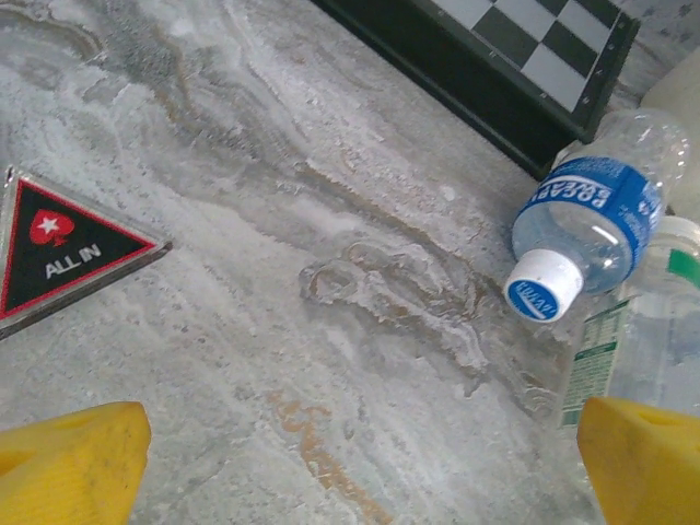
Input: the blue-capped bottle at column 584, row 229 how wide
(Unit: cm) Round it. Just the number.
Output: 6
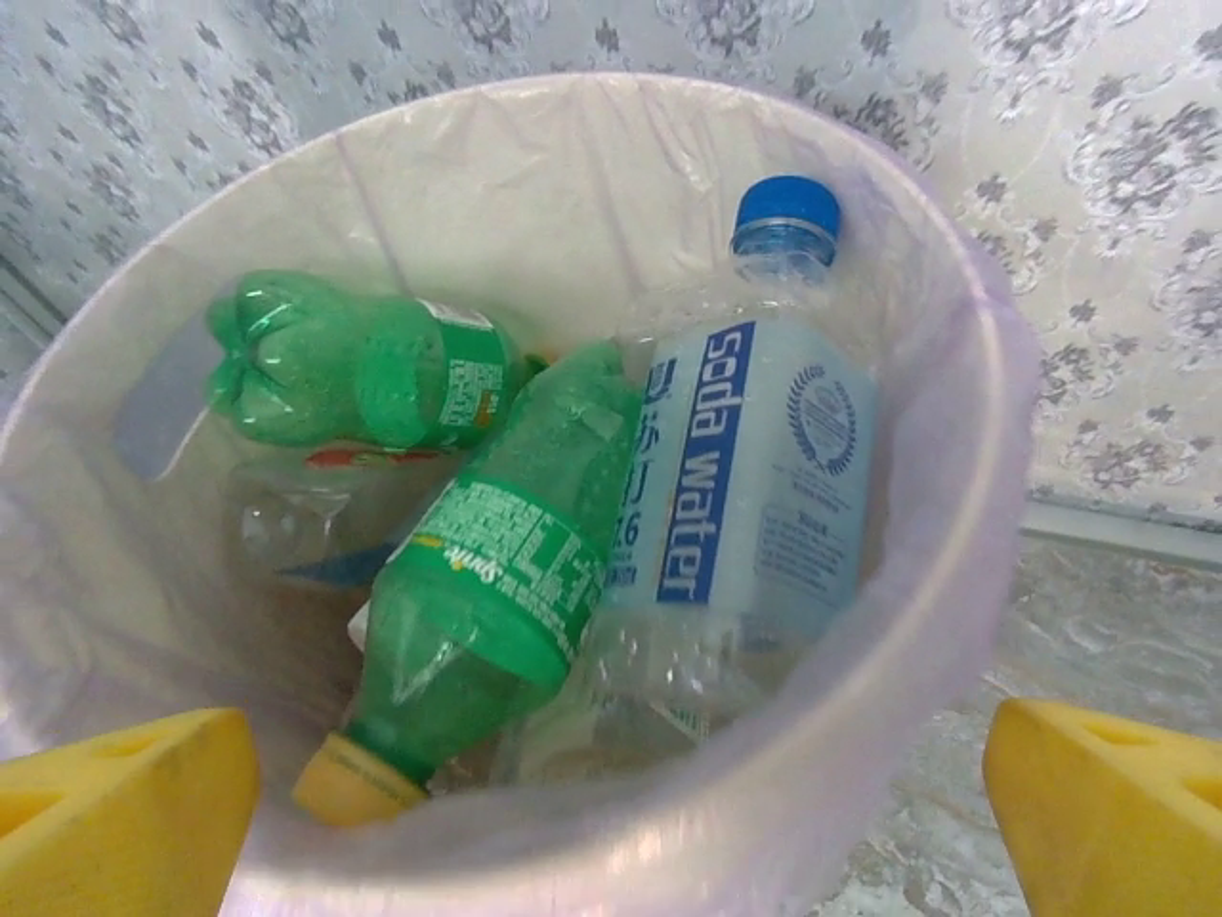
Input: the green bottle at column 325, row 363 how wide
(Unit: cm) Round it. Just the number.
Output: 5
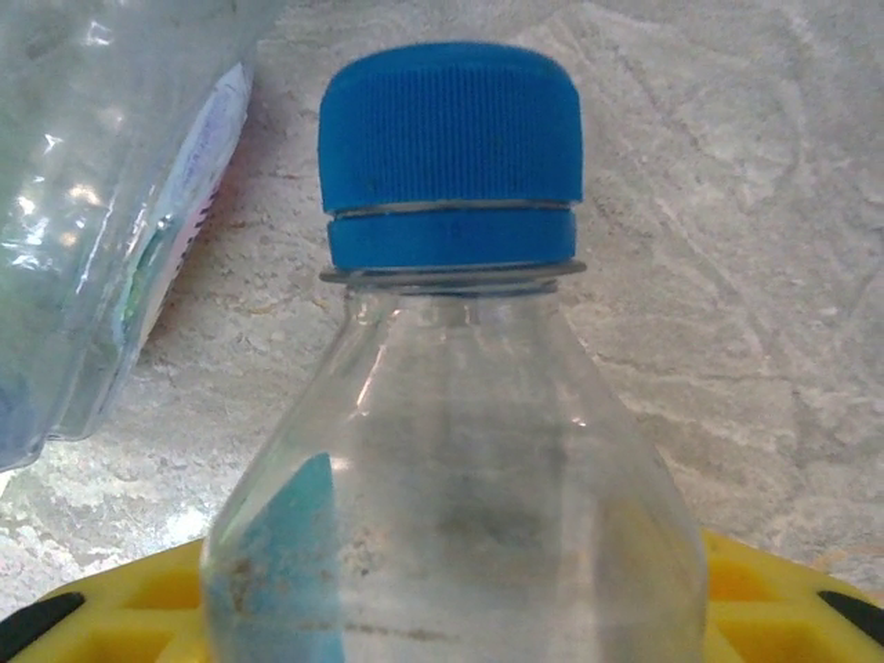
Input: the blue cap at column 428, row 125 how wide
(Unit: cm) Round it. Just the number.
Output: 4
